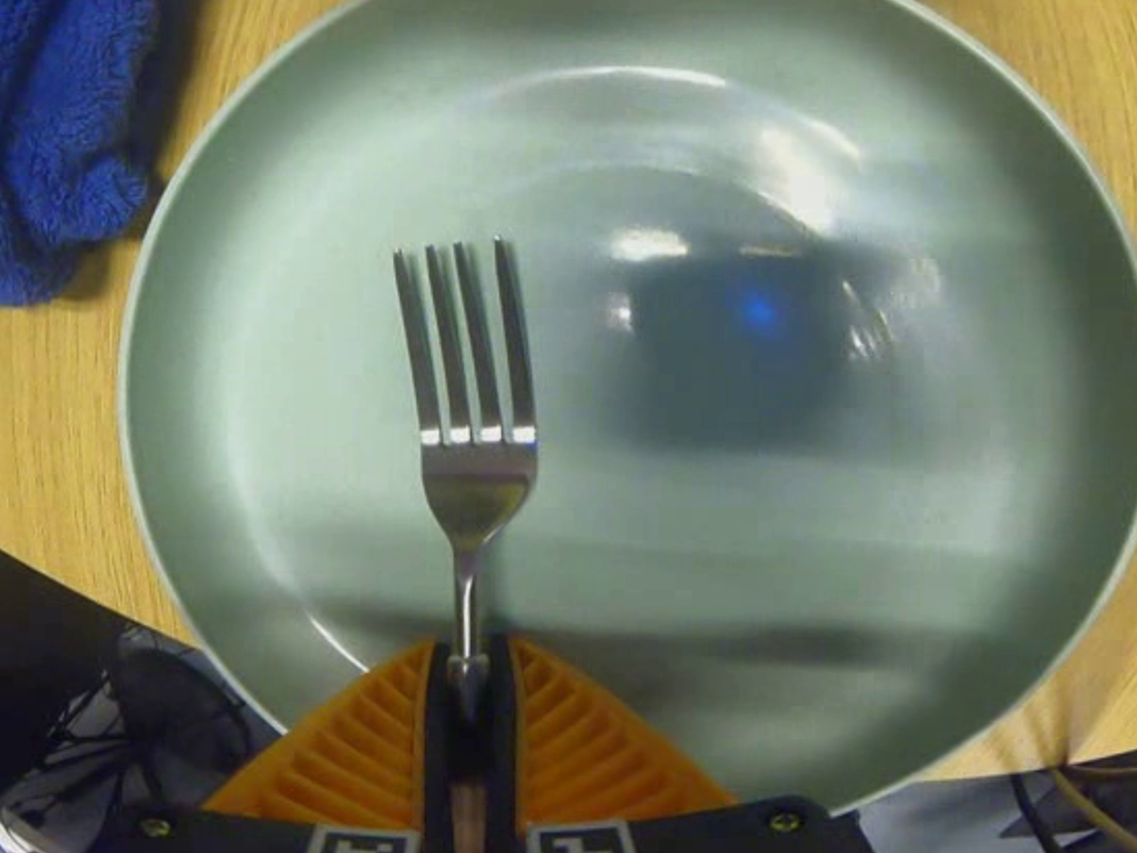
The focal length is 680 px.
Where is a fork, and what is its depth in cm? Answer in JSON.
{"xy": [473, 448], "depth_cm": 13.6}
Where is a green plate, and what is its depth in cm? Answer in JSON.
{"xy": [814, 547], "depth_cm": 12.0}
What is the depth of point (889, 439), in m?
0.113
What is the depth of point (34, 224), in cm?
12.9
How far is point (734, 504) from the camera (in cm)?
12.5
